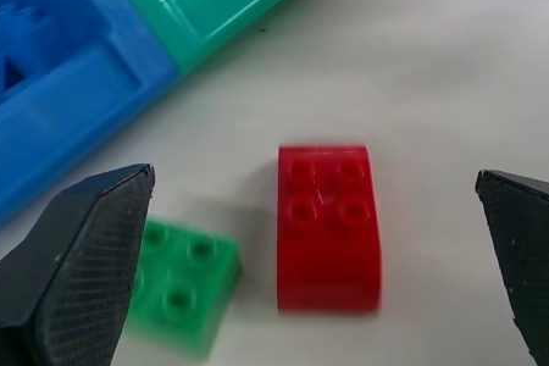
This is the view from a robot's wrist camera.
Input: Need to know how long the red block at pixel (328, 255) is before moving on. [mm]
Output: 53 millimetres
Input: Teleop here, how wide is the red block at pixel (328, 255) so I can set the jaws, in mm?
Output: 29 millimetres
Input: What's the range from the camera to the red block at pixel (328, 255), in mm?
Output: 138 millimetres
